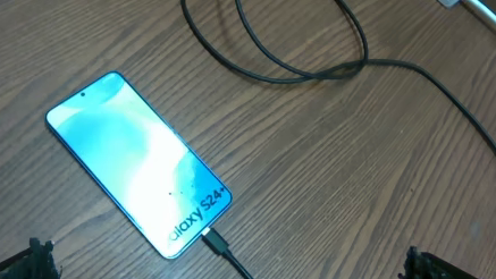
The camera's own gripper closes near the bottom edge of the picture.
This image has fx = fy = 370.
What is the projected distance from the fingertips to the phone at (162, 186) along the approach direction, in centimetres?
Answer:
18.1
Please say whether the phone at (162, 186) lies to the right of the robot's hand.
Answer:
nope
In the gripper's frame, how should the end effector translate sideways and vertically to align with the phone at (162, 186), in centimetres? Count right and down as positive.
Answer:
(-5.7, 9.6)
